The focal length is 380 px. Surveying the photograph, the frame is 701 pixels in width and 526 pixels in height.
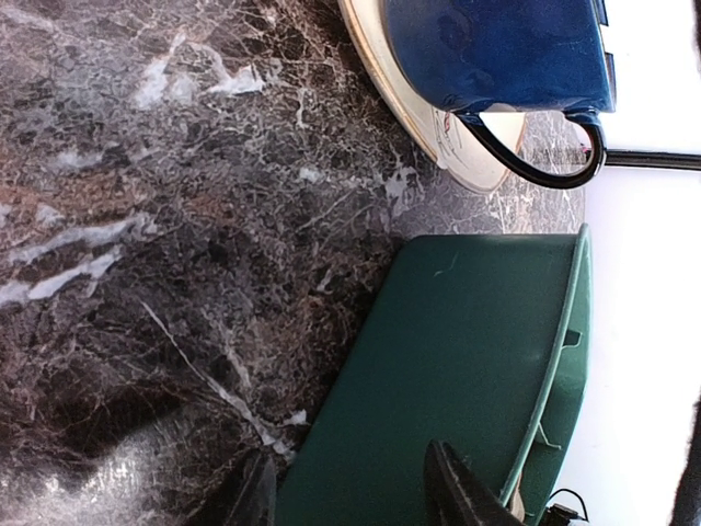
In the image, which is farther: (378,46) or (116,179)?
(378,46)

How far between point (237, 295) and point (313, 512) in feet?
0.260

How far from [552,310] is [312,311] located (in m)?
0.085

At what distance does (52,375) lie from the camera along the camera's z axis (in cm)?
7.5

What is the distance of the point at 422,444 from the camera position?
0.106m

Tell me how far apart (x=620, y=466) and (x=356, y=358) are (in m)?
0.899

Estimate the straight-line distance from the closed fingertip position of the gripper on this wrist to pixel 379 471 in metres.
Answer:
0.024

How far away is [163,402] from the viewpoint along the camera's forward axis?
3.91 inches

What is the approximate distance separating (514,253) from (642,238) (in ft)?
2.633

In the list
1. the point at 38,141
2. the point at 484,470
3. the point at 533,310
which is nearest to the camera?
the point at 38,141

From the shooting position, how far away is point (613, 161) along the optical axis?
68.7cm

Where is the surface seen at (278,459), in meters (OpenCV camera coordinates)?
(-0.025, 0.077, 0.135)

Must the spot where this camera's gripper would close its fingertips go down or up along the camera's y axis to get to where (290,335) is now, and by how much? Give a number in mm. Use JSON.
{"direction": "up", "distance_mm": 26}

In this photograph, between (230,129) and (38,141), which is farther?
(230,129)

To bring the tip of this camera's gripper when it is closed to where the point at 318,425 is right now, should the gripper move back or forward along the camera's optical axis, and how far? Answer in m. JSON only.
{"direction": "forward", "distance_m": 0.046}

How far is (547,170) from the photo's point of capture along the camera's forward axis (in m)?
0.393

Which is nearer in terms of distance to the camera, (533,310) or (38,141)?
(38,141)

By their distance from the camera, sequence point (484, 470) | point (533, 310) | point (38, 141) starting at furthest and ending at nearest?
point (533, 310) > point (484, 470) > point (38, 141)

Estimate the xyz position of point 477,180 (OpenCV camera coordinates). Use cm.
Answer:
(6.9, -4.3, 18.1)

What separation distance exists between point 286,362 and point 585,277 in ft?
0.424

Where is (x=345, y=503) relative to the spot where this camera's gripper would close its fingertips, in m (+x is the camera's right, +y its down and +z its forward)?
(-0.001, 0.026, 0.016)

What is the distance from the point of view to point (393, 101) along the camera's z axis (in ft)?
0.397

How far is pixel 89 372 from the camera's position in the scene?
8.2 cm

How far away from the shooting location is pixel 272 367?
0.129m

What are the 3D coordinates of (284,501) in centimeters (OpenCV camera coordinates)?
(-2.1, 8.7, 11.9)

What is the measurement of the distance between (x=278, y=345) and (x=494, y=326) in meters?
0.074

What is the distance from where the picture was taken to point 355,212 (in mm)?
152
